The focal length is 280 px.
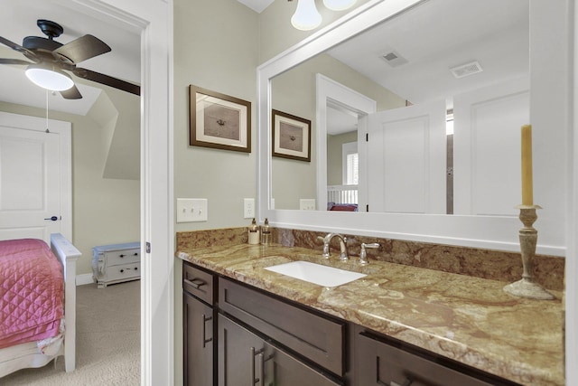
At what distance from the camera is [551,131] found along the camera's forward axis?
0.82 m

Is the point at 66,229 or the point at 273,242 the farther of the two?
the point at 66,229

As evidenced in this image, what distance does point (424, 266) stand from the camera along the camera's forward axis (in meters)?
1.09

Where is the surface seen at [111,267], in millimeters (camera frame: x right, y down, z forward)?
(-2405, 1004, 3805)

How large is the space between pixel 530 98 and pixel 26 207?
16.3 ft

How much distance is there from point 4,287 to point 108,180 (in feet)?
8.78

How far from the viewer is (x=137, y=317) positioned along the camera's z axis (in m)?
2.83

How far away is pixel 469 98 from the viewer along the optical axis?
1012 millimetres

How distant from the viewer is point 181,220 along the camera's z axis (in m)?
1.50

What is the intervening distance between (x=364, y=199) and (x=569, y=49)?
907 mm

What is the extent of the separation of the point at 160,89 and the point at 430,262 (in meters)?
1.49

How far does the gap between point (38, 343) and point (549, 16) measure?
3.06 metres

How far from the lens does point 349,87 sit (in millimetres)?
1404

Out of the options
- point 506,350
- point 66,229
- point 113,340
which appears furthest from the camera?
point 66,229

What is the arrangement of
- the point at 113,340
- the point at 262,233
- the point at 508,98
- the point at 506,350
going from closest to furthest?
the point at 506,350 < the point at 508,98 < the point at 262,233 < the point at 113,340

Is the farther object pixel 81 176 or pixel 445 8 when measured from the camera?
pixel 81 176

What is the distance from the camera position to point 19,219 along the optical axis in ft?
11.7

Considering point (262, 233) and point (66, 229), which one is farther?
point (66, 229)

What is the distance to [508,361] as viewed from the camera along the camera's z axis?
474mm

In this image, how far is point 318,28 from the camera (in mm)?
1498

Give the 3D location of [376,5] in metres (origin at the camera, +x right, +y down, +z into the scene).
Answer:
(0.38, -0.82, 1.23)

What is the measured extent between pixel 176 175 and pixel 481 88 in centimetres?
140

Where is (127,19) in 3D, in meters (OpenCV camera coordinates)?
(-0.78, -0.84, 1.36)
